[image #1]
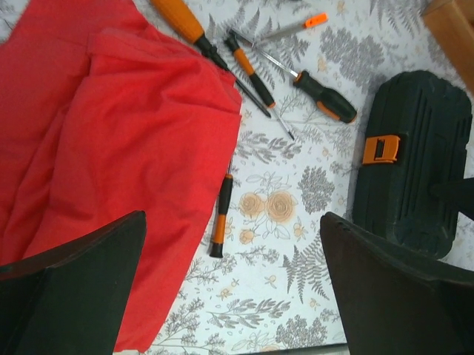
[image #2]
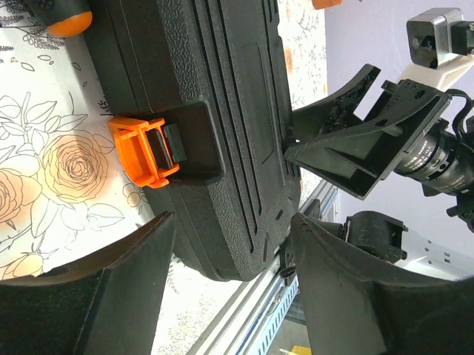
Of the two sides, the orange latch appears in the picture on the left.
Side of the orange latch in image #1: right.
